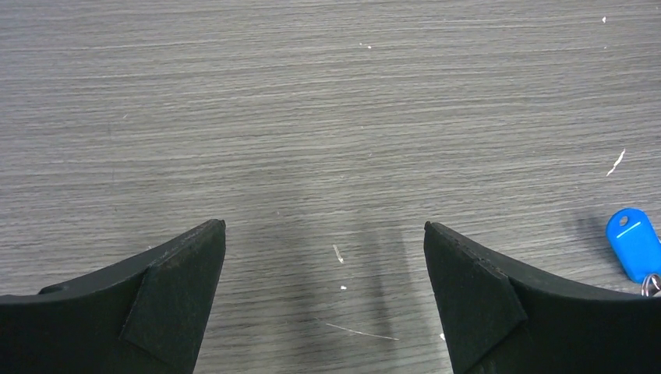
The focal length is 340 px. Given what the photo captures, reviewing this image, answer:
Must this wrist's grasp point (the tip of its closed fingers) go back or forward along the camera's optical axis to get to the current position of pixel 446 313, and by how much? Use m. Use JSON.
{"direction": "back", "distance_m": 0.026}

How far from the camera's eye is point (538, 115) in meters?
0.224

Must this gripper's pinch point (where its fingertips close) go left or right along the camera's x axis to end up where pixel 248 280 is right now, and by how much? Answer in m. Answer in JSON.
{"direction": "left", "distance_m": 0.041}

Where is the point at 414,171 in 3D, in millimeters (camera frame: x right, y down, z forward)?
(51, -11, 205)

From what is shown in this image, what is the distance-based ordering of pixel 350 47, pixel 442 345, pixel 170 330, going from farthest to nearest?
pixel 350 47 > pixel 442 345 > pixel 170 330

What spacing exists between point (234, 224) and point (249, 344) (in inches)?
2.49

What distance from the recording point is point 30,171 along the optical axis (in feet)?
0.644

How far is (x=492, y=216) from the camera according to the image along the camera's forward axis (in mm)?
196

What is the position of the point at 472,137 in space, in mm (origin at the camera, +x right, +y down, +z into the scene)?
(92, -33, 216)

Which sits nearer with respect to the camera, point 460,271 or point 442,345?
point 460,271

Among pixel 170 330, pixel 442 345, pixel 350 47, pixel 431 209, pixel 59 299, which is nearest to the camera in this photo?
pixel 59 299

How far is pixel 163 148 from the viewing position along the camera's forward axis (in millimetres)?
205

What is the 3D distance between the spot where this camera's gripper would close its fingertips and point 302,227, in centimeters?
4.3

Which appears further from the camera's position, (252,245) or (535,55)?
(535,55)

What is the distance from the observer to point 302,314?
17.3cm

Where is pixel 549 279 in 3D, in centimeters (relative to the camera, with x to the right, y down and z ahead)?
(5.4, 2.2, 8.2)

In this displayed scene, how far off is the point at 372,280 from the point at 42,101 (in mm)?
235

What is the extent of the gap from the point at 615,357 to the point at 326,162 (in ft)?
0.540

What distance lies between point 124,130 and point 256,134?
0.269 ft

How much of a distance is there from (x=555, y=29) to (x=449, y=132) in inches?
5.22

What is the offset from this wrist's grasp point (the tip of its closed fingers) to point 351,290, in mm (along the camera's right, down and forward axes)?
(14, 36, 29)

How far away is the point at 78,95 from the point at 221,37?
3.99 inches

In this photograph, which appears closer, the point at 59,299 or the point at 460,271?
the point at 59,299

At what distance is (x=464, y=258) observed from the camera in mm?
105

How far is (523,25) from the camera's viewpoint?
254mm

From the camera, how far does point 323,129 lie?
214 millimetres

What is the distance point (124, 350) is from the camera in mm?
76
